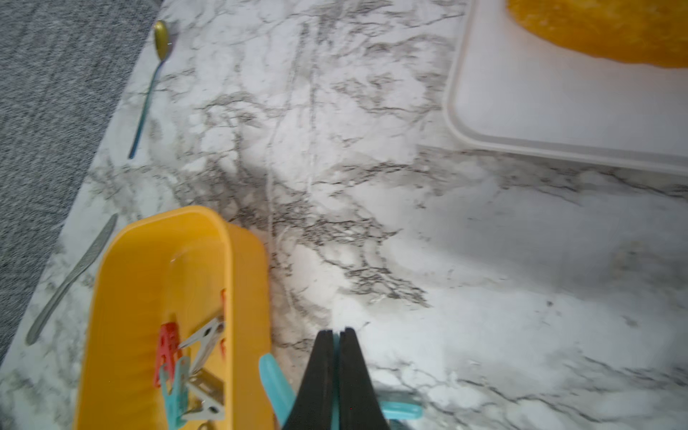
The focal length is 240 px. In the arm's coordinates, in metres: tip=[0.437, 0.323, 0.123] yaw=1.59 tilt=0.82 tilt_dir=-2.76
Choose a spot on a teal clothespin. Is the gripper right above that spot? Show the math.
Teal clothespin: pixel (275, 383)
Going straight down, the gripper lands at: (336, 346)
Error right in the picture: about -0.021 m
Error up in the picture: about -0.013 m
Picture right, in the arm's axes = (cos(yaw), sin(yaw)) = (cos(1.59), sin(1.59)) = (-0.019, 1.000)
Picture up, in the arm's axes = (-sin(yaw), cos(yaw)) = (-1.000, -0.019)
Move = error right * picture right + error up * picture up = -0.021 * (-0.019, 1.000) + (-0.013) * (-1.000, -0.019) = (0.013, -0.021) m
Target = tip + move = (0.437, 0.323) + (0.013, -0.021) = (0.450, 0.302) m
Length of the move = sqrt(0.013^2 + (-0.021)^2) = 0.025 m
Lined up (within 0.02 m)? 0.025 >= 0.02, so no
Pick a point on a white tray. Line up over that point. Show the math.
White tray: pixel (559, 123)
Going straight down, the gripper lands at: (336, 346)
Error right in the picture: about 0.134 m
Error up in the picture: about 0.128 m
Picture right, in the arm's axes = (cos(yaw), sin(yaw)) = (cos(1.59), sin(1.59)) = (-0.019, 1.000)
Picture up, in the arm's axes = (-sin(yaw), cos(yaw)) = (-1.000, -0.019)
Move = error right * picture right + error up * picture up = 0.134 * (-0.019, 1.000) + 0.128 * (-1.000, -0.019) = (-0.131, 0.132) m
Target = tip + move = (0.437, 0.323) + (-0.131, 0.132) = (0.306, 0.455) m
Length of the move = sqrt((-0.131)^2 + 0.132^2) = 0.186 m
Already lined up (within 0.02 m)? 0.186 >= 0.02, so no
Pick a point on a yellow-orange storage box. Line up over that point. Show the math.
Yellow-orange storage box: pixel (245, 279)
Going straight down, the gripper lands at: (336, 346)
Error right in the picture: about -0.098 m
Error up in the picture: about 0.025 m
Picture right, in the arm's axes = (cos(yaw), sin(yaw)) = (cos(1.59), sin(1.59)) = (-0.019, 1.000)
Picture up, in the arm's axes = (-sin(yaw), cos(yaw)) = (-1.000, -0.019)
Move = error right * picture right + error up * picture up = -0.098 * (-0.019, 1.000) + 0.025 * (-1.000, -0.019) = (-0.023, -0.098) m
Target = tip + move = (0.437, 0.323) + (-0.023, -0.098) = (0.414, 0.225) m
Length of the move = sqrt((-0.023)^2 + (-0.098)^2) = 0.101 m
Already lined up (within 0.02 m)? 0.101 >= 0.02, so no
